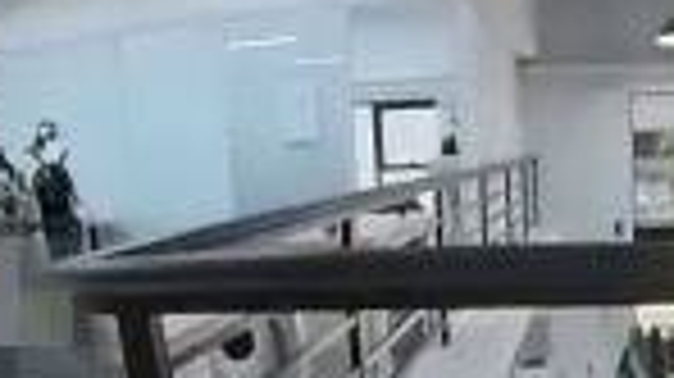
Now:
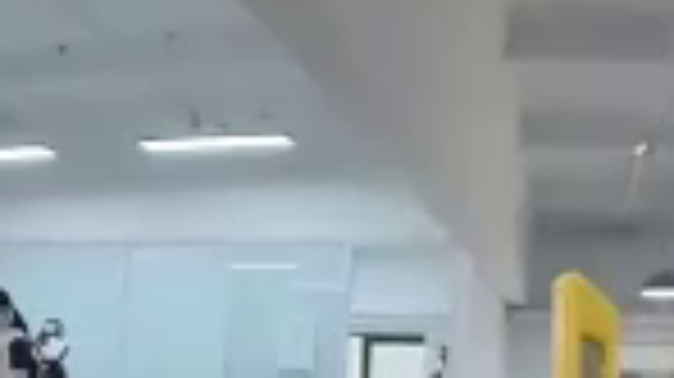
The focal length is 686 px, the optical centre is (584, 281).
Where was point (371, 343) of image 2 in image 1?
[379, 111]
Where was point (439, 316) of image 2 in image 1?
[447, 76]
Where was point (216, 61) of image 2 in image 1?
out of view
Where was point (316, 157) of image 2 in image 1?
out of view
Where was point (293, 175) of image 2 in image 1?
out of view
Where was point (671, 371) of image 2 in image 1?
out of view
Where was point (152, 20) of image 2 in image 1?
out of view
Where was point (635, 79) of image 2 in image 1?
out of view
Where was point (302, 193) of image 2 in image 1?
out of view
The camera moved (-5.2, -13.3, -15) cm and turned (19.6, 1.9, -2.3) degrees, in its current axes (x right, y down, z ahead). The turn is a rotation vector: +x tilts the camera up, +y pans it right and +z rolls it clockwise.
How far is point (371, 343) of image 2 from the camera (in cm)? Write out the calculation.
In image 1: (379, 111)
Lens distortion: too large to triangulate
Depth by eye ≈ 600.6 cm
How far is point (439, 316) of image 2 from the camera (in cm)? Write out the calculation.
In image 1: (447, 76)
Lens distortion: small
Corrected for the turn = (447, 76) rotated by (-19.6, -1.9, 2.3) degrees = (433, 310)
Parallax in x = 433 − 439 = -6 px, too small to triangulate
Depth by eye ≈ 595.9 cm
